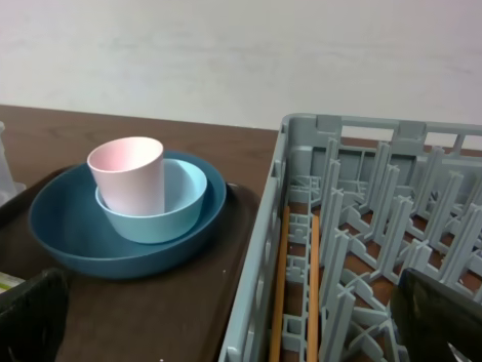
Question: Width of the cup at pixel x=124, y=161 please. Give it in cm. Tell me briefly.
Answer: Looks like 6.6 centimetres.

Question: Report the depth value at the cup at pixel x=124, y=161. Give it in cm. Tell me briefly.
Answer: Somewhere near 35.6 centimetres.

